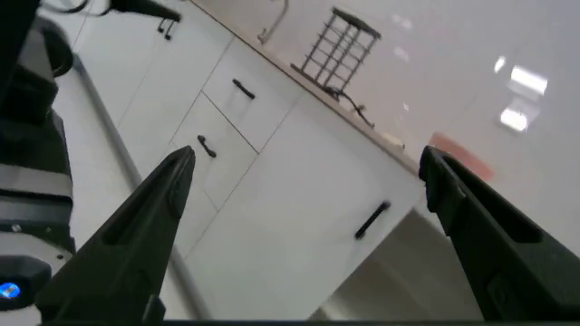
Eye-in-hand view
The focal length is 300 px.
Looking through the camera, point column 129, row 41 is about 58 inches away.
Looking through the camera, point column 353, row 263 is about 24 inches away.
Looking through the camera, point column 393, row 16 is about 51 inches away.
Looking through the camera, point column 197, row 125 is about 41 inches away.
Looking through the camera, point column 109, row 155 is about 50 inches away.
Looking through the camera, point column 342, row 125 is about 27 inches away.
